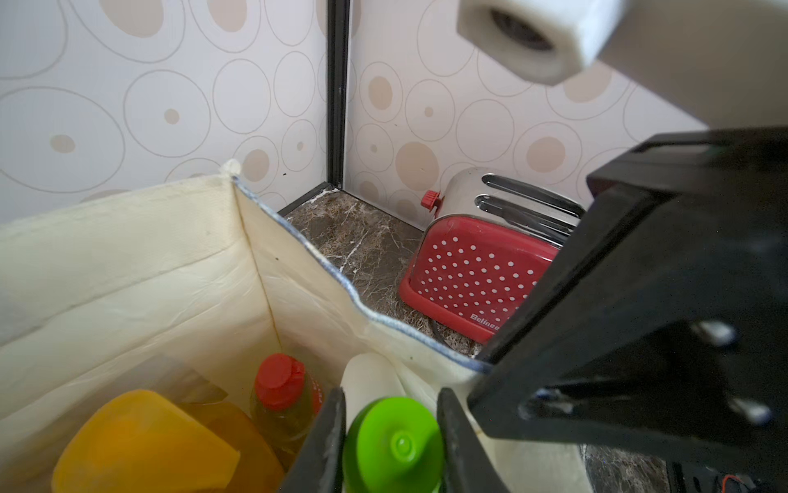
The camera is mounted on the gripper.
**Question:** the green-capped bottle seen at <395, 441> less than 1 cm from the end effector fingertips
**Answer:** no

